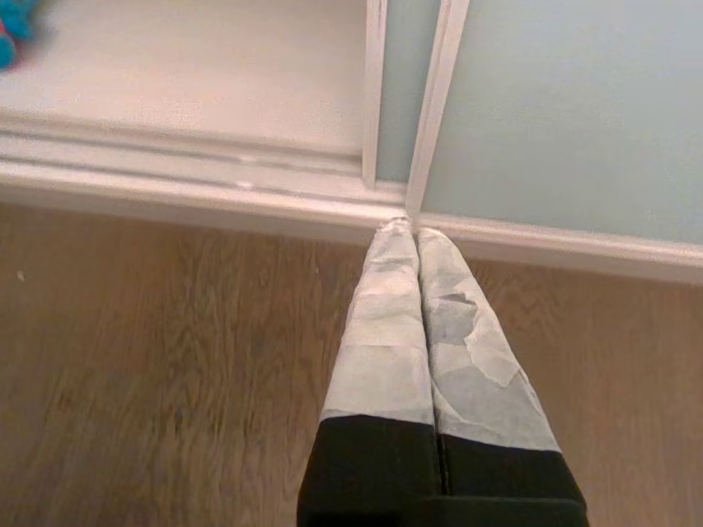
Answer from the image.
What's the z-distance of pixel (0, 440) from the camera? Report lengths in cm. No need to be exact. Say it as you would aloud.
sixty-four centimetres
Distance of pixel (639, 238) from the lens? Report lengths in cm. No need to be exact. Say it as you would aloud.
sixty-five centimetres
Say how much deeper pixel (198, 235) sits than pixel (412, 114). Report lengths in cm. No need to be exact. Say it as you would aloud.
nineteen centimetres
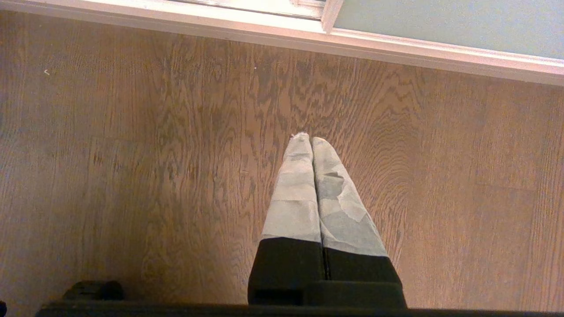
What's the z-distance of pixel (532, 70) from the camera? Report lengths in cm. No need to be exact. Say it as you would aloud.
forty-nine centimetres
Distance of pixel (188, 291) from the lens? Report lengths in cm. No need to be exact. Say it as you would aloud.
fifty-six centimetres
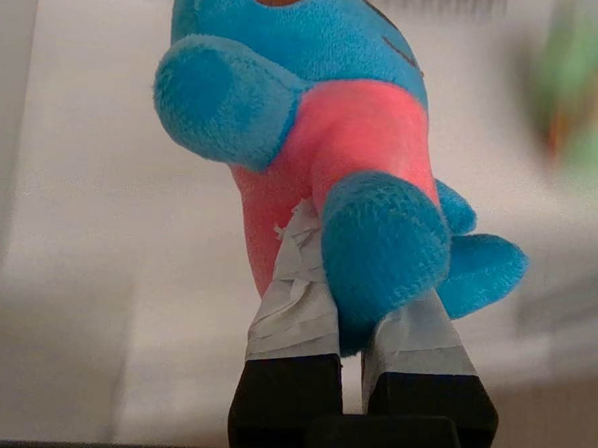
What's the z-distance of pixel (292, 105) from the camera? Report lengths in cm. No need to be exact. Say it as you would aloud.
fourteen centimetres
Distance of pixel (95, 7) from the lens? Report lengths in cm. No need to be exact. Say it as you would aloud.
forty-five centimetres
